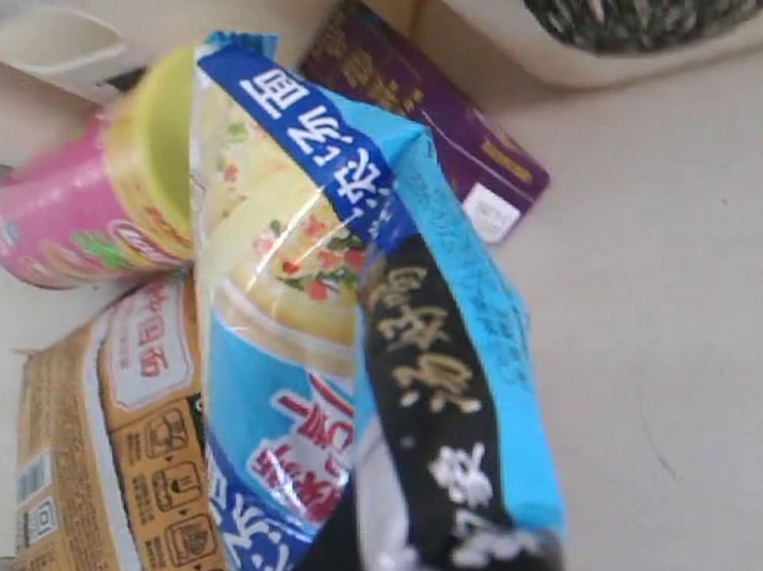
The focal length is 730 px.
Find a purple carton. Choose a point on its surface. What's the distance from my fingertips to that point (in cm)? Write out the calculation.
Where the fingertips would meet: at (419, 513), depth: about 12.0 cm
Purple carton: at (360, 59), depth: about 25.1 cm
Forward = object depth - fingertip depth = 25.1 - 12.0 = 13.1 cm
Right of the fingertips: about -2.1 cm
Down from the fingertips: about -12.1 cm
Straight-line distance = sqrt(forward^2 + right^2 + down^2) = sqrt(13.1^2 + (-2.1)^2 + (-12.1)^2) = 18.0 cm
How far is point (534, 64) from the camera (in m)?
0.240
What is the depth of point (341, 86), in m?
0.254
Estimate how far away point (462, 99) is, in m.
0.227
